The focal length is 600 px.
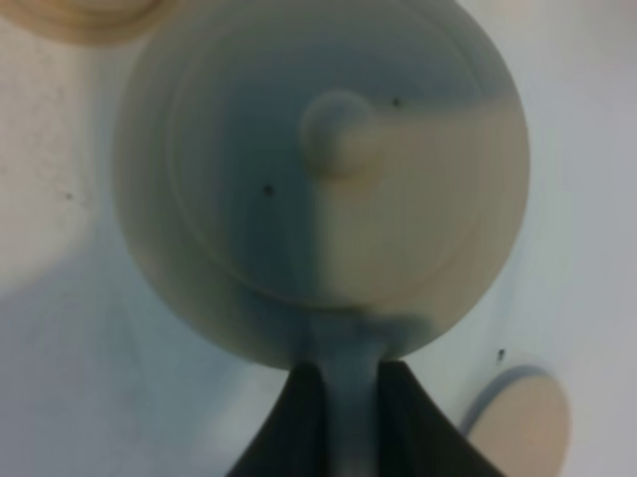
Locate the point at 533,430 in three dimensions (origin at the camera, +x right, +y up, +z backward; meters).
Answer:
(0.123, -0.111, -0.354)

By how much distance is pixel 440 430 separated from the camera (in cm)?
8.9

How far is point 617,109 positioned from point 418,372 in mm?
193

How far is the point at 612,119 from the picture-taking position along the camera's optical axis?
0.352m

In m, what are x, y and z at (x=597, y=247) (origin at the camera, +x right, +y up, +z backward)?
(0.166, -0.005, -0.367)

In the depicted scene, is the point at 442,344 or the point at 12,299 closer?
the point at 12,299

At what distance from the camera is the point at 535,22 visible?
1.009ft

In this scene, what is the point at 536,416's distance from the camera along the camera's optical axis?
35.3 cm

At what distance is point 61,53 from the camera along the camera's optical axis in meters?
0.185

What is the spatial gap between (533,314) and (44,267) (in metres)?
0.258

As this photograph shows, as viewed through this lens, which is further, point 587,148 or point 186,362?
point 587,148

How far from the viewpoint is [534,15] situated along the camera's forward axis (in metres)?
0.306

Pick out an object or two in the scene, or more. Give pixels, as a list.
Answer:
- brown teapot (318, 179)

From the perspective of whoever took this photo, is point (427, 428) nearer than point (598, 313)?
Yes

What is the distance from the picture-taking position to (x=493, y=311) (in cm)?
32.3

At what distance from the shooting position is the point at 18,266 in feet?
0.626

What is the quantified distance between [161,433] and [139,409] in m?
0.015

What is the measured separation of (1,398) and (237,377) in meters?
0.084
